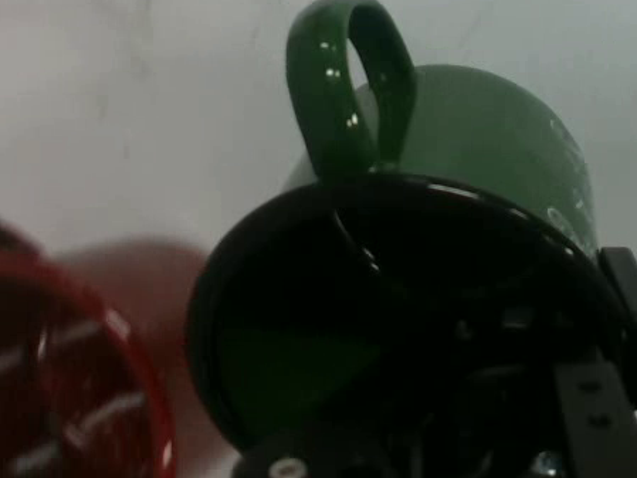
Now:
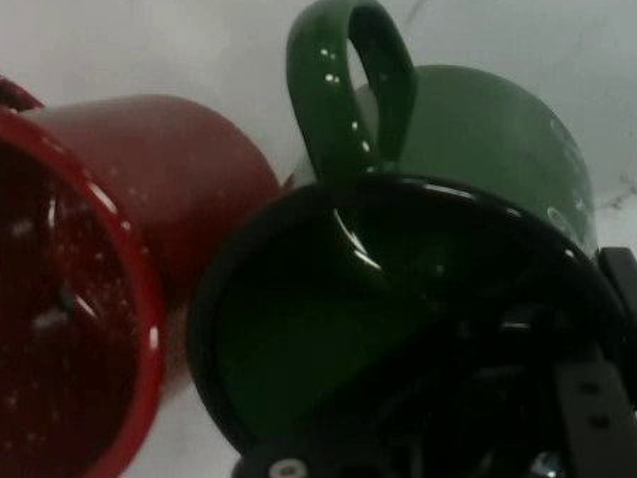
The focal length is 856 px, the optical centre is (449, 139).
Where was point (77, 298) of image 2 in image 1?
[64, 432]
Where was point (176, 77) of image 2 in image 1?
[165, 218]
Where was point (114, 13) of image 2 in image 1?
[110, 163]
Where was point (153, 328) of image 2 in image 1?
[163, 446]
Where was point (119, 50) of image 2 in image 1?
[113, 195]
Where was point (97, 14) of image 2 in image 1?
[94, 164]
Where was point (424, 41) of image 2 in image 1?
hidden
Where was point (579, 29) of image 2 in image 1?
hidden
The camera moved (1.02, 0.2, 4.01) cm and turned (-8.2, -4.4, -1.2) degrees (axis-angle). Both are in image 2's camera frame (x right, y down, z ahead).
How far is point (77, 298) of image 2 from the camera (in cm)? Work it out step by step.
In image 1: (64, 432)
Lens distortion: small
Corrected for the turn = (64, 432) rotated by (8.2, 4.4, 1.2) degrees = (148, 287)
Disparity in x = 148 - 77 = 71 px
Pixels from centre = 148 - 449 = -301 px
Depth = (focal length * move right - pixels from centre * move ahead) / disparity = (856 * 1.02 - (-301) * 4.01) / 71 = (873.12 - (-1207.01)) / 71 = 2080.13 / 71 = 29.3 cm
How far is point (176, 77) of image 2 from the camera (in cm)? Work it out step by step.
In image 1: (165, 218)
Lens distortion: small
Corrected for the turn = (165, 218) rotated by (8.2, 4.4, 1.2) degrees = (237, 90)
Disparity in x = 237 - 176 = 61 px
Pixels from centre = 237 - 449 = -212 px
Depth = (focal length * move right - pixels from centre * move ahead) / disparity = (856 * 1.02 - (-212) * 4.01) / 61 = (873.12 - (-850.12)) / 61 = 1723.24 / 61 = 28.2 cm
